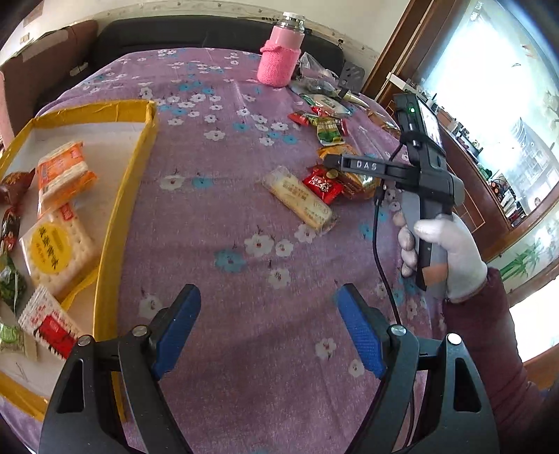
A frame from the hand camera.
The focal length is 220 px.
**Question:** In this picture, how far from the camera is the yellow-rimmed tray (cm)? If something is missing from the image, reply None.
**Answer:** 12.5 centimeters

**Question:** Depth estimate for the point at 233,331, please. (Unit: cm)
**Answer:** 14.0 centimeters

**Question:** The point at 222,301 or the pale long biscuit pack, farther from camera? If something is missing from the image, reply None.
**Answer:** the pale long biscuit pack

